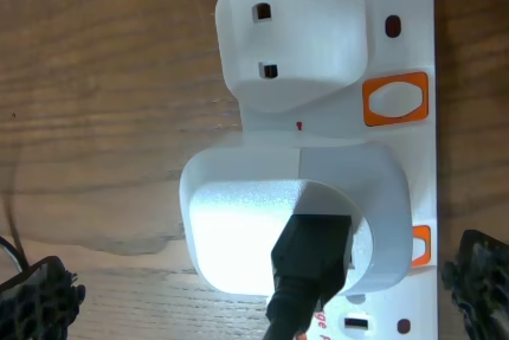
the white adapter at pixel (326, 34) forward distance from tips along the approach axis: 0.05 m.
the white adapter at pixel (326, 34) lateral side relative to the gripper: Right.
